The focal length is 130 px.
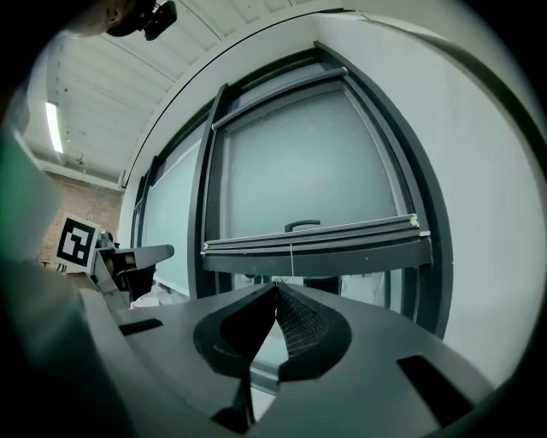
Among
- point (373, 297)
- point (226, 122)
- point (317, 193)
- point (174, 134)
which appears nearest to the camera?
point (317, 193)

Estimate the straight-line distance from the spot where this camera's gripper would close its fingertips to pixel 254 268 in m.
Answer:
0.354

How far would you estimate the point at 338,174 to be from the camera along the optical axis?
42.6 centimetres

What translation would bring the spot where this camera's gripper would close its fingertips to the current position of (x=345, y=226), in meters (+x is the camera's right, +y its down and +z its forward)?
(0.200, -0.034, 0.222)

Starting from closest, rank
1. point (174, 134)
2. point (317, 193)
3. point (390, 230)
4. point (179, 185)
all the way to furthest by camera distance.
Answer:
point (390, 230)
point (317, 193)
point (179, 185)
point (174, 134)

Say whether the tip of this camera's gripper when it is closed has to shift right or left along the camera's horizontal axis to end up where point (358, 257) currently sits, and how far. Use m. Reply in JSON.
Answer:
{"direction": "right", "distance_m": 0.227}

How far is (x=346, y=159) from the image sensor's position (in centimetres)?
41.9

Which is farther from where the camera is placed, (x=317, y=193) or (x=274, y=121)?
(x=274, y=121)

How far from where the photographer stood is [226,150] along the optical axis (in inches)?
28.66

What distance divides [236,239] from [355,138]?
0.621 m

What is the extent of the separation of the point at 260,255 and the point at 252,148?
1.808 feet

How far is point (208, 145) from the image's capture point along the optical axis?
67.1 cm

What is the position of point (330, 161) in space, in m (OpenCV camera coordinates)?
(0.209, -0.222, 0.446)

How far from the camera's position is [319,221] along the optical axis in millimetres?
426

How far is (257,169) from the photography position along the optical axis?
1.944 feet

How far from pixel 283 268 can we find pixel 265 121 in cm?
77.1

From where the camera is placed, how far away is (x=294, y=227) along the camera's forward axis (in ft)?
1.448

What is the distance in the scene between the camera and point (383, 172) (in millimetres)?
355

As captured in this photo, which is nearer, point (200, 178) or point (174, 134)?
point (200, 178)

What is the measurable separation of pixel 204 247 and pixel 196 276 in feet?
0.470

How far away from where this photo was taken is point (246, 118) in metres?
0.652

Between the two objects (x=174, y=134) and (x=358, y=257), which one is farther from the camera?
(x=174, y=134)

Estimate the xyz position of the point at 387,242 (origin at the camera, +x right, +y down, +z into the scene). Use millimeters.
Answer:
(293, 60, 273)

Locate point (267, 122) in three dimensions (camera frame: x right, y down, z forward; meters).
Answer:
(-0.043, -0.547, 0.630)

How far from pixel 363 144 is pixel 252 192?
0.507 m

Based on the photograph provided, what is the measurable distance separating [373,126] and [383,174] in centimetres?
18.4

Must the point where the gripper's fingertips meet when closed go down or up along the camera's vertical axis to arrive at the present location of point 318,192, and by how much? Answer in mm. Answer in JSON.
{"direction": "up", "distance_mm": 152}
